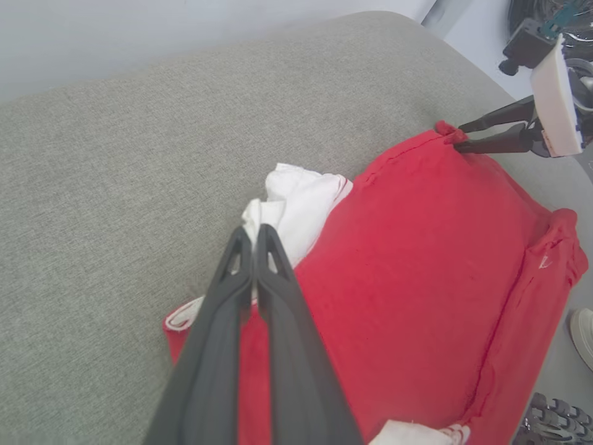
Of pixel column 349, row 111 and pixel column 223, row 36, which has the smaller depth?
A) pixel column 349, row 111
B) pixel column 223, row 36
-> A
whether pixel column 356, row 134 is farther from the viewer than pixel column 441, row 105
A) No
B) Yes
-> A
How far back from the lens is pixel column 1, row 227?
A) 46 cm
B) 19 cm
C) 72 cm
D) 30 cm
-> B
